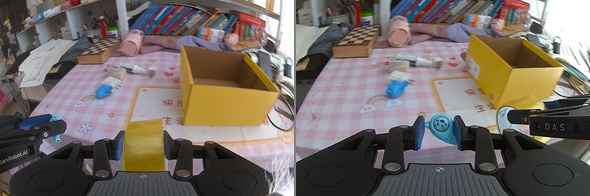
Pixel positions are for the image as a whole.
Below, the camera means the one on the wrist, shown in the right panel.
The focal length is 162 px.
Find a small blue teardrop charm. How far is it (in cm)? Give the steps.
Location: (441, 127)
Edge pixels: (436, 138), (453, 123)
Span in pixels = √((453 − 436)² + (138 − 123)²) = 23 px
Real span ≈ 1.8 cm
Depth = focal length × real span / span in pixels = 162 × 1.8 / 23 = 12.7 cm
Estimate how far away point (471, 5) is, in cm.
82.6
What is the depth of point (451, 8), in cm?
81.3
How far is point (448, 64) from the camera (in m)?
0.56
